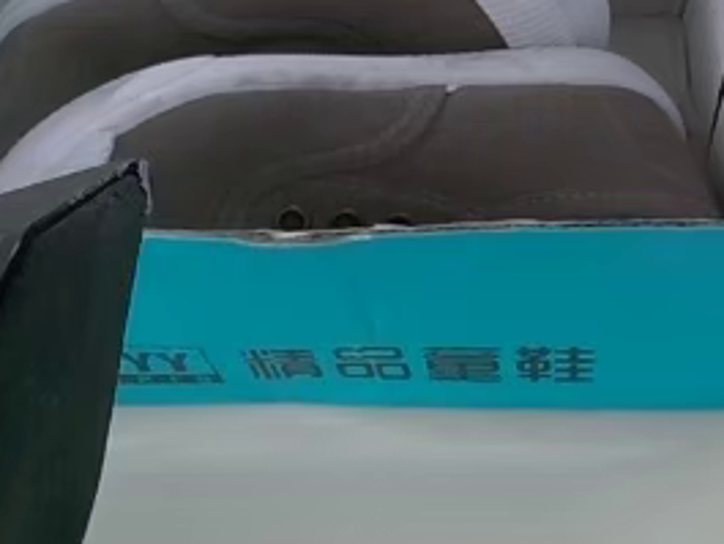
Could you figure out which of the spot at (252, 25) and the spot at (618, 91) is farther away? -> The spot at (252, 25) sits farther back.
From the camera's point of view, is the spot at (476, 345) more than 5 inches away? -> Yes.
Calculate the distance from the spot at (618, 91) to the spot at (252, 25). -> About 3.5 inches.
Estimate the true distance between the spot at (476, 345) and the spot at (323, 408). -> About 2.0 inches, straight-line.
